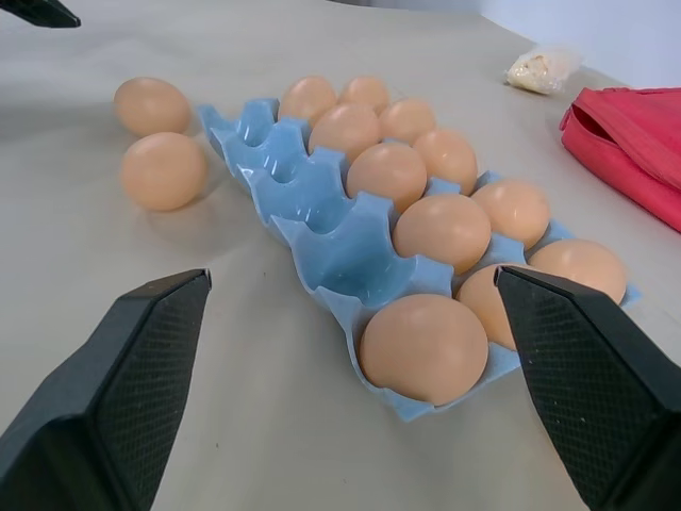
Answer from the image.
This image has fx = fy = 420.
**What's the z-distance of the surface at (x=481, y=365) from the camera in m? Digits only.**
0.147

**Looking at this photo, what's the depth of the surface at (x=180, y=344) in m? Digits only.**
0.083

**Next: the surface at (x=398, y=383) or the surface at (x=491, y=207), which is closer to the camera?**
surface at (x=398, y=383)

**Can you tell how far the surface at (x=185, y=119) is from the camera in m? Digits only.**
0.285

